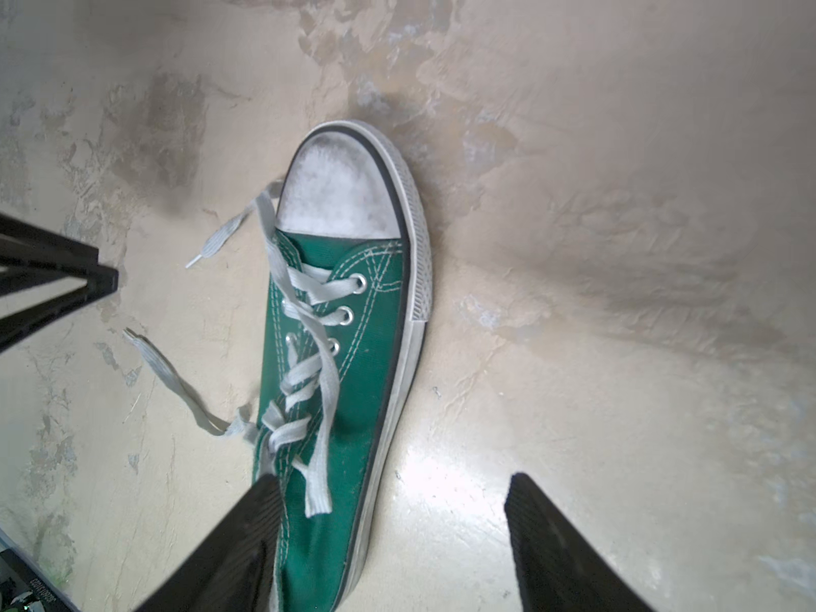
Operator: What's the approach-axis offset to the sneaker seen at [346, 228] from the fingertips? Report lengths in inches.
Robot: Still 3.9 inches.
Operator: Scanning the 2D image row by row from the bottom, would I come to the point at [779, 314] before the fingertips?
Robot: No.
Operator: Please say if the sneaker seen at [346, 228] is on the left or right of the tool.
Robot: Going by the photo, left.
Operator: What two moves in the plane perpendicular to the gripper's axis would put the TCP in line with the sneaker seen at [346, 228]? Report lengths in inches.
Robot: The gripper should go 0.8 inches left and 1.7 inches up.
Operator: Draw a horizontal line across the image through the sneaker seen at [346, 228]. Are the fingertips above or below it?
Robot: The fingertips appear below the sneaker seen at [346, 228] in the image.
